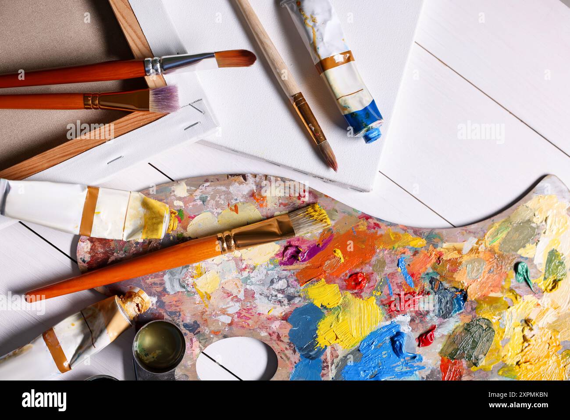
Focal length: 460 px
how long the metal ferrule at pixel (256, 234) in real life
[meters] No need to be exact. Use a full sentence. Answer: Based on the photo, the length of the metal ferrule at pixel (256, 234) is estimated at 0.06 m.
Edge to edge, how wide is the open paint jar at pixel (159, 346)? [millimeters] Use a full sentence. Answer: The breadth of the open paint jar at pixel (159, 346) is about 39 mm.
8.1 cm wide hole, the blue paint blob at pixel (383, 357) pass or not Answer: Yep
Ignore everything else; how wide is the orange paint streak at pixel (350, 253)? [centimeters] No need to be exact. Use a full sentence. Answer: The orange paint streak at pixel (350, 253) is approximately 3 cm in width.
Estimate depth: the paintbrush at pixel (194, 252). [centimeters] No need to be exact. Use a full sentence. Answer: The paintbrush at pixel (194, 252) appears at a camera distance of 34 cm.
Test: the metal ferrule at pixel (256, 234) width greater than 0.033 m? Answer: Nope
